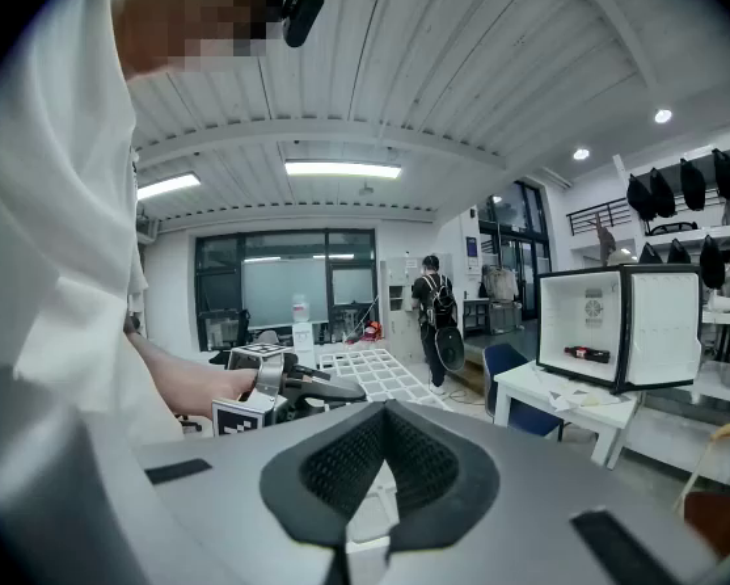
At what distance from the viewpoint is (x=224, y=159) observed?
1.786m

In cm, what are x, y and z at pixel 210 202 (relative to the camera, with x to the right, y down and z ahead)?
(-247.4, -144.7, 265.7)

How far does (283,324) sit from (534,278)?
6028 mm

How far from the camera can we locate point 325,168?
1809 millimetres

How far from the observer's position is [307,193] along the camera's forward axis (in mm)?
2892

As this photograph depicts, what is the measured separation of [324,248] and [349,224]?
0.629 m

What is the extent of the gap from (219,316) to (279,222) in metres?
2.024

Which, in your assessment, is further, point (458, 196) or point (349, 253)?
point (349, 253)

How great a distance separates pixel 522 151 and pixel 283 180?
2.947 m

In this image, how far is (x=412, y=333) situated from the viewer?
121.45 inches

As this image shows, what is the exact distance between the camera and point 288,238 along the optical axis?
3.516m

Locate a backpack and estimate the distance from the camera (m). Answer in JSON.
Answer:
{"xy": [431, 301], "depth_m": 1.924}

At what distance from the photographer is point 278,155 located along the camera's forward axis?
75.45 inches

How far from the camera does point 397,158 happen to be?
210.3 cm

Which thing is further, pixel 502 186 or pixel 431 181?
pixel 431 181

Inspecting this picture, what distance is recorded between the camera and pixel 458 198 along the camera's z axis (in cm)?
289.5

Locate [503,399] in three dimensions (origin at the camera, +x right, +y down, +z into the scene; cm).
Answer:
(63.4, 48.9, 71.2)

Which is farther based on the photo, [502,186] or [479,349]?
[479,349]
